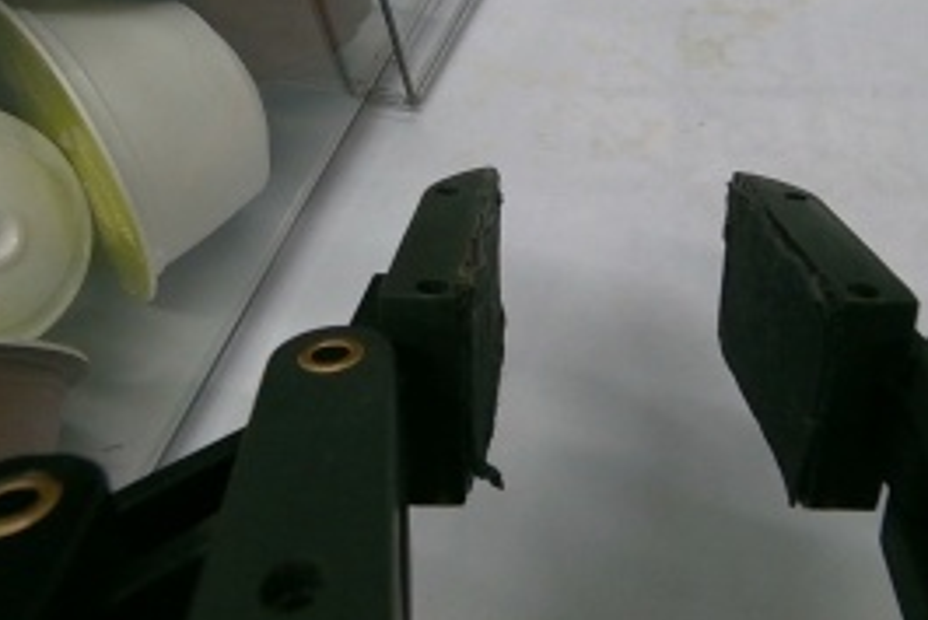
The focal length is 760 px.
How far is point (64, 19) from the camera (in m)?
0.110
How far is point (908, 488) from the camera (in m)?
0.070
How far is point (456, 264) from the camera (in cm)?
7.7
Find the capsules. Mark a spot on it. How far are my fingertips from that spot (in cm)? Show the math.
Where the fingertips would meet: pixel (612, 254), depth ≈ 11.2 cm
Capsules: pixel (141, 124), depth ≈ 11.2 cm
Forward = object depth - fingertip depth = 11.2 - 11.2 = 0.0 cm
Right of the fingertips ≈ -6.9 cm
Down from the fingertips ≈ -1.9 cm
Straight-line distance = sqrt(forward^2 + right^2 + down^2) = sqrt(0.0^2 + (-6.9)^2 + (-1.9)^2) = 7.2 cm
